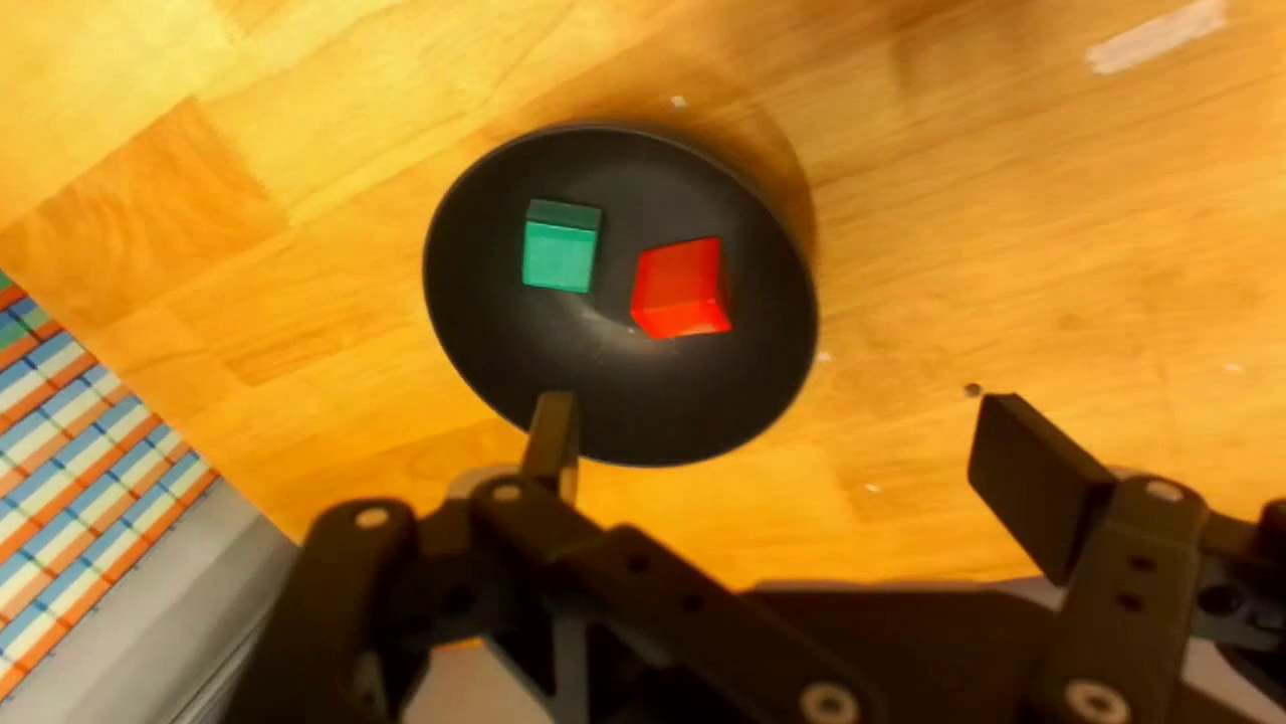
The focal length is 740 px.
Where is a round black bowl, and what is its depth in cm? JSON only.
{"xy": [653, 402], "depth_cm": 38.1}
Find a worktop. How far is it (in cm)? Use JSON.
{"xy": [904, 303], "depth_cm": 34.9}
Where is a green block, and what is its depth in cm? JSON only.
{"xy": [562, 252], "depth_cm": 34.8}
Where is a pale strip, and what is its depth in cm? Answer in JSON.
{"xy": [1160, 39], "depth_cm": 26.3}
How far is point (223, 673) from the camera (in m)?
0.72
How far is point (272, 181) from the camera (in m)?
0.39
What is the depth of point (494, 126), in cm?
34.1
